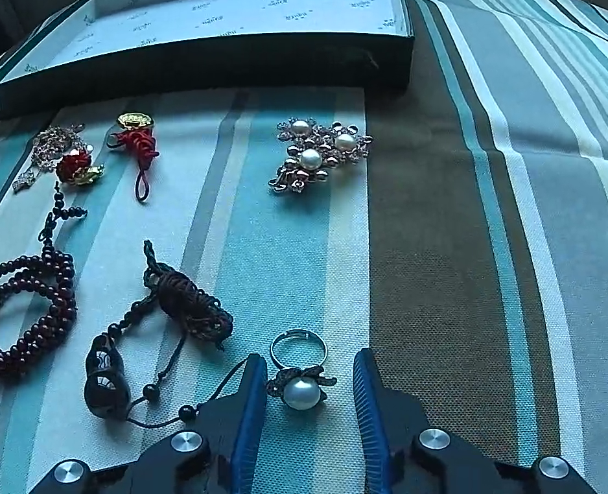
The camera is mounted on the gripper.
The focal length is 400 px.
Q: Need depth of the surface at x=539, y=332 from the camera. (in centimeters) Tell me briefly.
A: Looking through the camera, the surface at x=539, y=332 is about 12.6 cm away.
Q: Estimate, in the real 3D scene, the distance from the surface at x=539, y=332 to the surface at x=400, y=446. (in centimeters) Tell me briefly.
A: The distance from the surface at x=539, y=332 to the surface at x=400, y=446 is 8.4 cm.
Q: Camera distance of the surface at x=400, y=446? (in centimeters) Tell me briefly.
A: Along the camera's viewing axis, the surface at x=400, y=446 is 7.6 cm out.
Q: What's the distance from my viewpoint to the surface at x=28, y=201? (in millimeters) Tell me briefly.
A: The depth of the surface at x=28, y=201 is 190 mm.
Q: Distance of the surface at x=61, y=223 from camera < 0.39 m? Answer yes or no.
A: yes
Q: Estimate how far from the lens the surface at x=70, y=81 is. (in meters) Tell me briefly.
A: The surface at x=70, y=81 has a depth from the camera of 0.223 m.
